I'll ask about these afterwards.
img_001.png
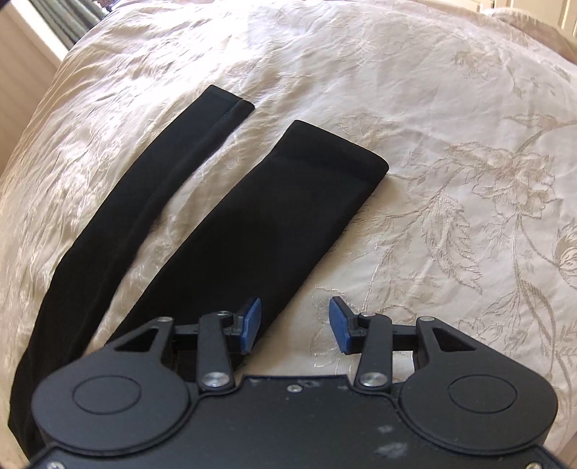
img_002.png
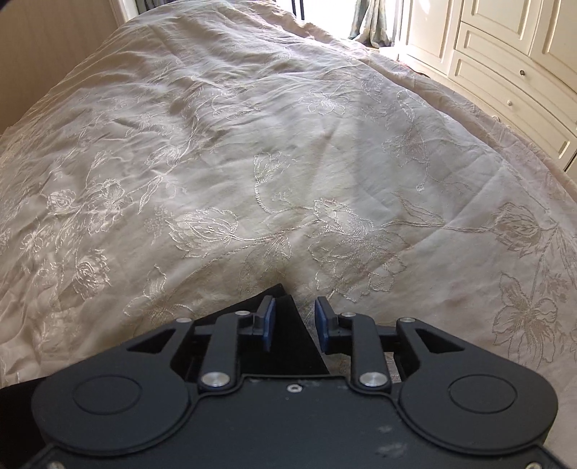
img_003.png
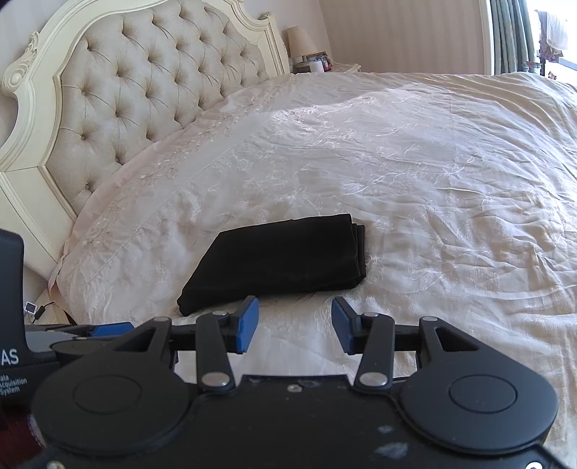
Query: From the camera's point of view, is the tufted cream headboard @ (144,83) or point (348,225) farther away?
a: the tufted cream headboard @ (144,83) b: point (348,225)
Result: a
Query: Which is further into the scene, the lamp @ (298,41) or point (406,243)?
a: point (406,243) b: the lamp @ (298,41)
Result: b
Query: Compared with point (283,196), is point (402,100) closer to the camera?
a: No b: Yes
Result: a
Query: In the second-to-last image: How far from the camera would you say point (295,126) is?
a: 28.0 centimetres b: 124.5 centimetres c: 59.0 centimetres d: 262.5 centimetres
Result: a
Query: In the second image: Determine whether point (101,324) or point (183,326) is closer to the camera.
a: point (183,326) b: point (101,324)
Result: a
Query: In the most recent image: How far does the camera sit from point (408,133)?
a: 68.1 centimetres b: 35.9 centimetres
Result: a
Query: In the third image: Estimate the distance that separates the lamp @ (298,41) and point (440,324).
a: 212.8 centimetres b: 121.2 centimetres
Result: a
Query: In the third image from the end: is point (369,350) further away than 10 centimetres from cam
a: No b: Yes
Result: a
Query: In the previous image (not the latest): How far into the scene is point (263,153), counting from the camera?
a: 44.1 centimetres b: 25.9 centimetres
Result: b
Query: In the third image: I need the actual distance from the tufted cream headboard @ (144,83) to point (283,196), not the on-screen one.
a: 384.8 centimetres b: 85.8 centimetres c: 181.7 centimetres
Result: b
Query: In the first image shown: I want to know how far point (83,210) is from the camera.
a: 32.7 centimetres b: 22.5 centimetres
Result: b
